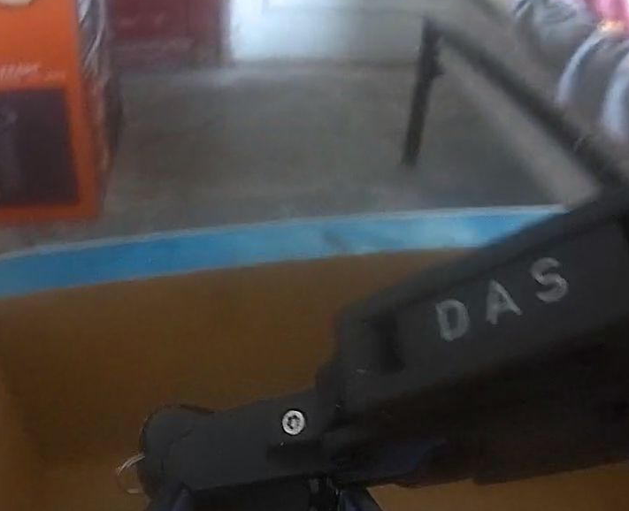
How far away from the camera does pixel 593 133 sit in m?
0.744

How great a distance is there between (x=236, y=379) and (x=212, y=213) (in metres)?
1.049

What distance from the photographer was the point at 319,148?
1.544 metres

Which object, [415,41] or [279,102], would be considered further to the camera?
[415,41]

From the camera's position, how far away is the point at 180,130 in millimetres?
1582

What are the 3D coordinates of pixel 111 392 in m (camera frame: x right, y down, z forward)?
(-0.086, 0.057, 0.268)

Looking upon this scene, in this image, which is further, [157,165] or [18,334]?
[157,165]

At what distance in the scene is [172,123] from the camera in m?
1.602

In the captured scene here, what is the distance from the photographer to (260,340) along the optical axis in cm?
26.9

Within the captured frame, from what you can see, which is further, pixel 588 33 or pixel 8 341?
pixel 588 33

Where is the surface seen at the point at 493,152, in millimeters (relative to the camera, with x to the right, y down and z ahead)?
(441, -261, 1597)

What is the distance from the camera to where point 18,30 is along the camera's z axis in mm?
995

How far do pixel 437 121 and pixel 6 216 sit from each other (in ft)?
3.533

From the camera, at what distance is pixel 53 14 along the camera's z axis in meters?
0.991

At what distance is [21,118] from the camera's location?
110.0cm

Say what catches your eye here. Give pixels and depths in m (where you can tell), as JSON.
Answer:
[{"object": "blue mat", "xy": [178, 249]}, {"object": "dark bench", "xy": [532, 64], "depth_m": 0.880}, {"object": "orange carton", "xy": [1, 99], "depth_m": 1.069}, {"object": "open brown cardboard box", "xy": [54, 373], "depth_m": 0.256}]

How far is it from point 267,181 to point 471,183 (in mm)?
457

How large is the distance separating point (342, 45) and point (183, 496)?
76.89 inches
